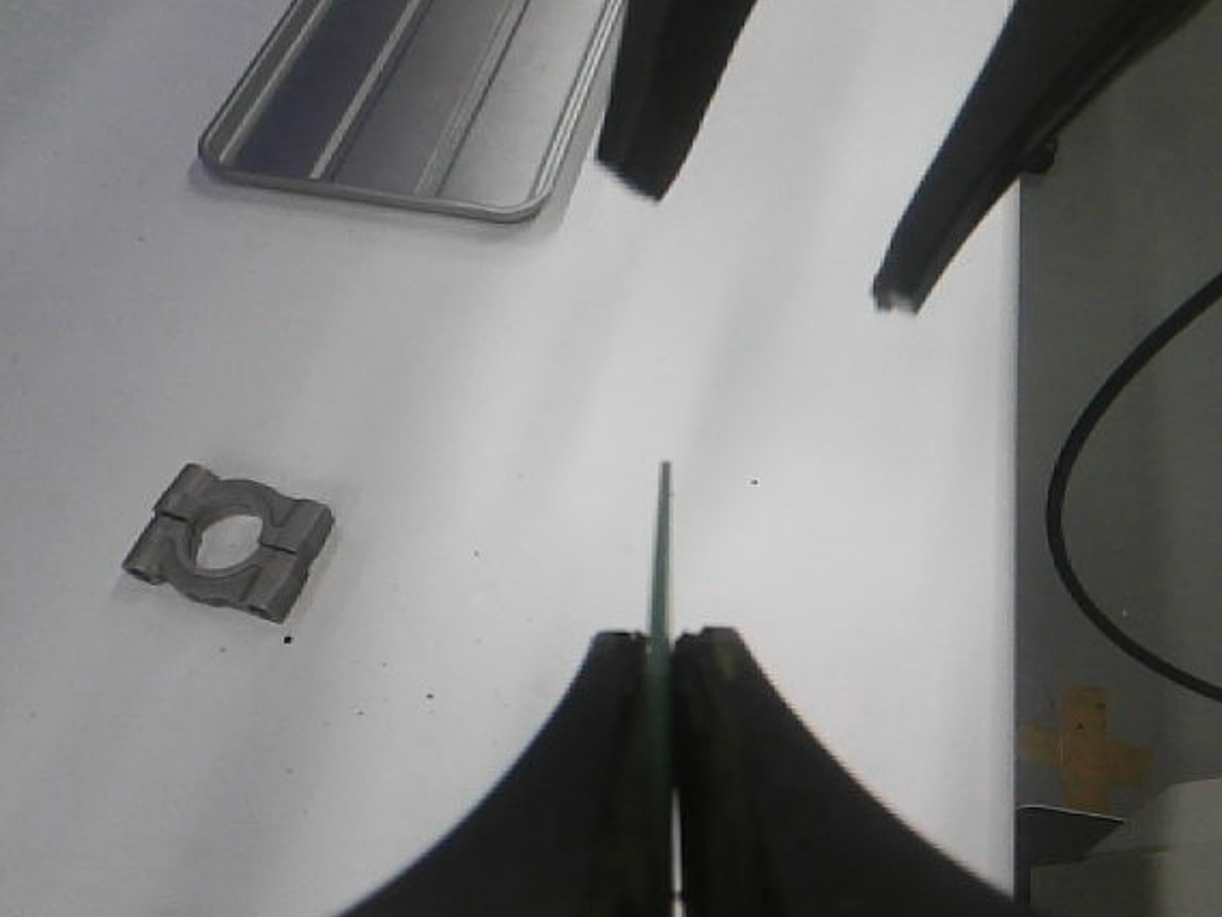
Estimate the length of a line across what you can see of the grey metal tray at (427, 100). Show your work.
Physical size ≈ 15.0 cm
Opposite edges: (222, 106), (584, 106)
Apparent size = 584 - 222 = 362 px
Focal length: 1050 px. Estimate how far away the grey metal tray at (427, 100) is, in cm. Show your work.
Depth = focal length · physical size / apparent size = 1050 · 15.0 / 362 = 43.5 cm
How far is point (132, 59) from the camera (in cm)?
47.6
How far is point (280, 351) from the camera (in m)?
0.38
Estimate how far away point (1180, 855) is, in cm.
65.6
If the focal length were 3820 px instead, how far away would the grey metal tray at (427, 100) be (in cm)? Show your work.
Depth = focal length · physical size / apparent size = 3820 · 15.0 / 362 = 158.3 cm
